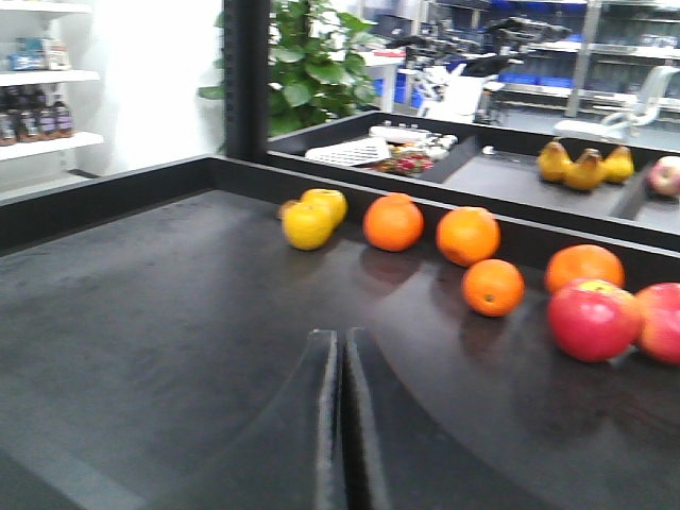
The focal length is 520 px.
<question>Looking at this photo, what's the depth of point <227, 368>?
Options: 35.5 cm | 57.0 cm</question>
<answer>57.0 cm</answer>
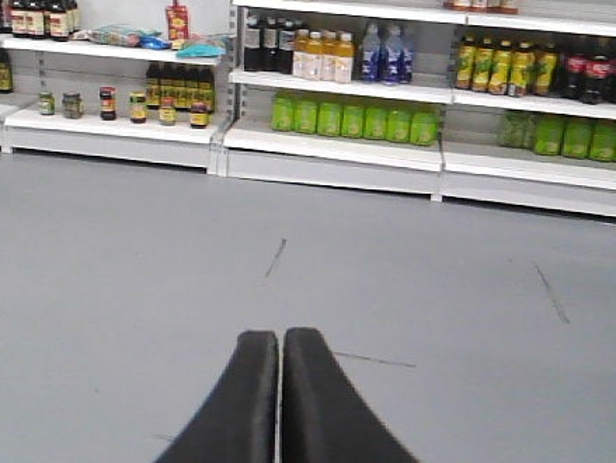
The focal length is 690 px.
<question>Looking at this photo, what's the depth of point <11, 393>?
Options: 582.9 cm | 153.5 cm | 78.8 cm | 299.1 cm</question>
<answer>153.5 cm</answer>
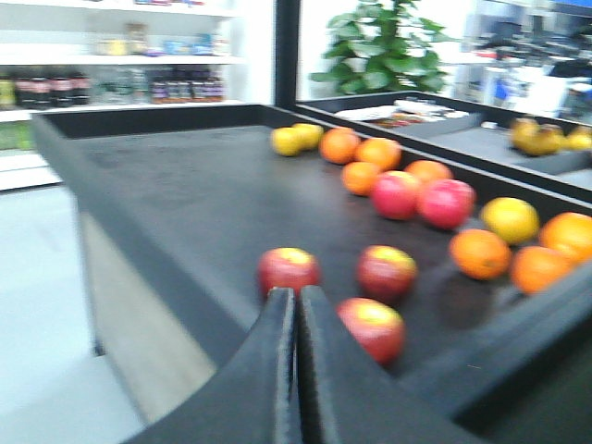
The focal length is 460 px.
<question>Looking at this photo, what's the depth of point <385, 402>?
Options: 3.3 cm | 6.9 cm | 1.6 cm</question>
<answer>6.9 cm</answer>
